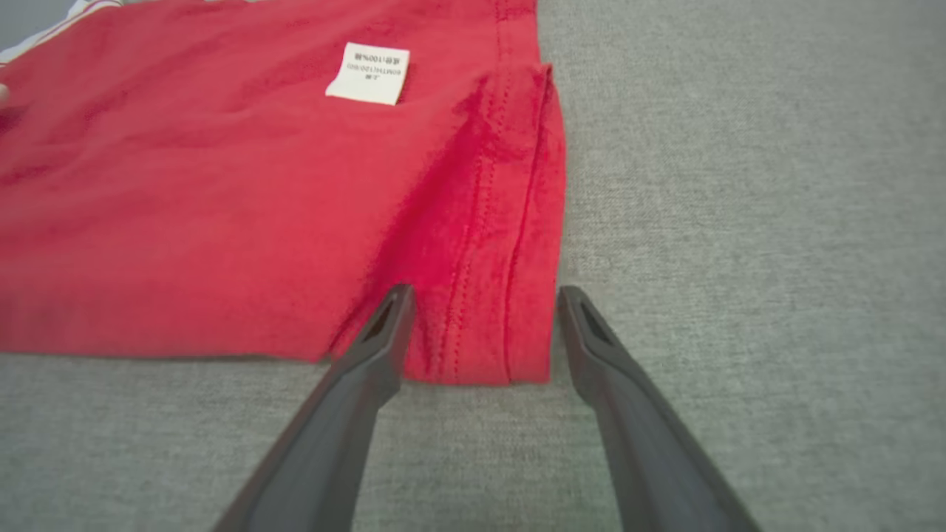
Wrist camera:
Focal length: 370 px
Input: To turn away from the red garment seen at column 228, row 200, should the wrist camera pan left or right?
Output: Right.
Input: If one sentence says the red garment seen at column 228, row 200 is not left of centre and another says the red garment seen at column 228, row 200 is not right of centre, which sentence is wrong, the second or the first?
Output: The first.
